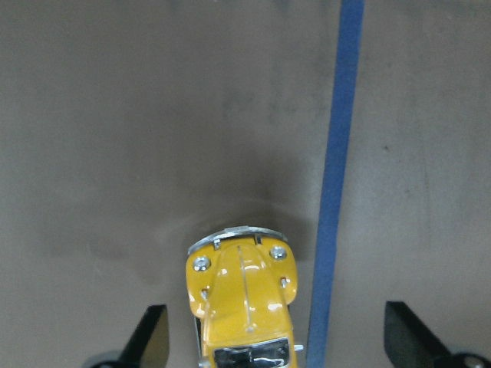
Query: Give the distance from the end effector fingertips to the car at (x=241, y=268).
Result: 3.1cm
